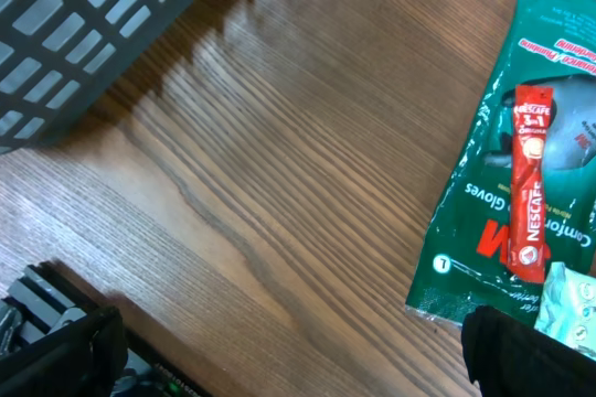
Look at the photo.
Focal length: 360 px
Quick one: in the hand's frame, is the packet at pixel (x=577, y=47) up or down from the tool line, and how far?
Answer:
56 millimetres up.
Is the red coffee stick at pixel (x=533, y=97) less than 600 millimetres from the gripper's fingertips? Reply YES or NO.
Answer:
YES.
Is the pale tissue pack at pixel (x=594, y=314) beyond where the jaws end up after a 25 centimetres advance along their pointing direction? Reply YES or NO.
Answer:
NO.
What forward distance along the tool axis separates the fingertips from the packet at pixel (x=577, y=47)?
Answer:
About 242 millimetres.
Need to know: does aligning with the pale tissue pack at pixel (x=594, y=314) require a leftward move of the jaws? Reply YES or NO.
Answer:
NO.
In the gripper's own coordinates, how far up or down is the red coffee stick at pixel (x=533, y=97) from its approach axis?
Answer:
20 millimetres up.
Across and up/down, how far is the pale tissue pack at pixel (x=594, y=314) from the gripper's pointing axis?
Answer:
221 millimetres to the right, then 122 millimetres down.
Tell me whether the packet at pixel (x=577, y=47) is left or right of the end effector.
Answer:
Right.
